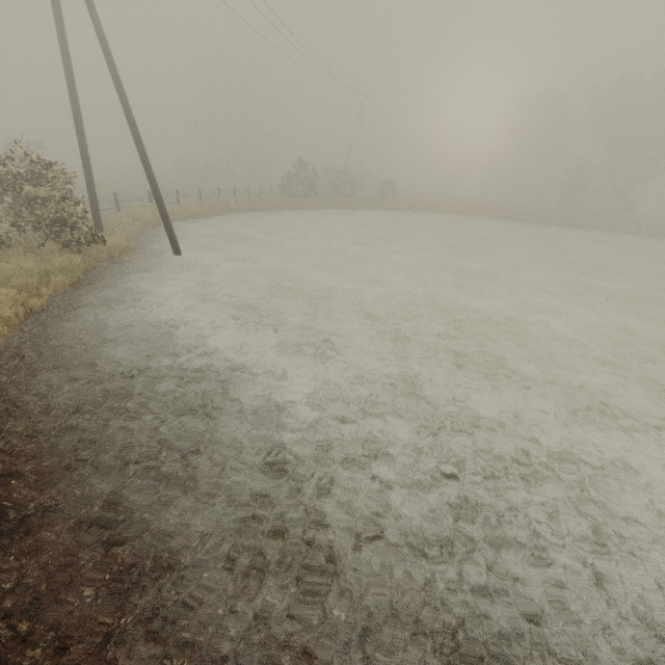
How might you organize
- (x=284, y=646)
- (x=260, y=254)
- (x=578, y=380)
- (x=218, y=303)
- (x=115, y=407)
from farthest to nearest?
(x=260, y=254)
(x=218, y=303)
(x=578, y=380)
(x=115, y=407)
(x=284, y=646)

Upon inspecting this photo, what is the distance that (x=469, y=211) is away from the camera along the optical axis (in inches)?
1350

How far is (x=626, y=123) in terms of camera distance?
1312 inches

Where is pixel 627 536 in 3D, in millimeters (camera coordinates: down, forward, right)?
(2261, 3682, 3262)

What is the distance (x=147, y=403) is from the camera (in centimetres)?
488

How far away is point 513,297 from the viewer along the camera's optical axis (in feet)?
37.5

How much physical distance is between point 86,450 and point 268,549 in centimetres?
259

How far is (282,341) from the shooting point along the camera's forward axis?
7.09 meters

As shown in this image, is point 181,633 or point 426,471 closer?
point 181,633

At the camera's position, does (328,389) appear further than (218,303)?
No

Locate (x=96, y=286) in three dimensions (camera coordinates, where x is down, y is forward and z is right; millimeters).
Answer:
(-1234, 8875, -6310)

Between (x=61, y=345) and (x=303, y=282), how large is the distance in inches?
260

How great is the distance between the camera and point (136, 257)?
11664 millimetres

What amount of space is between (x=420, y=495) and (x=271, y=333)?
4.64 metres

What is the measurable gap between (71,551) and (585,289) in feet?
53.6

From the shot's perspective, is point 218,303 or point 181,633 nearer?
point 181,633

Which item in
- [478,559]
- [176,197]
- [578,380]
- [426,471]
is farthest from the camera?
[176,197]

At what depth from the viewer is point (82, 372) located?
17.8ft

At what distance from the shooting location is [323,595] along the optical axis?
286cm

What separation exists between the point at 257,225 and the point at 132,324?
1407 centimetres

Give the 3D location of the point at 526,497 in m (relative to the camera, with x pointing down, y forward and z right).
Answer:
(1.99, 4.02, 2.34)
